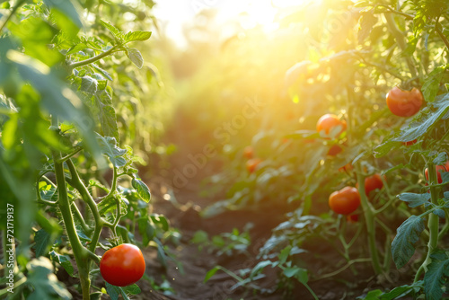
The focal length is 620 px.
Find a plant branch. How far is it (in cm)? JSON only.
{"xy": [92, 58], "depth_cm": 91.3}
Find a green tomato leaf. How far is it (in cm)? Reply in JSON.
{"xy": [406, 240], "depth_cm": 100.2}
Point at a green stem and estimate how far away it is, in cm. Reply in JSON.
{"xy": [431, 223], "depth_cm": 110.6}
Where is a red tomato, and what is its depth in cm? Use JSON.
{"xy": [122, 265], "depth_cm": 95.6}
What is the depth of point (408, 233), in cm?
100.3
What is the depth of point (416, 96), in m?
1.148
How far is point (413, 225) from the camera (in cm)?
100.7
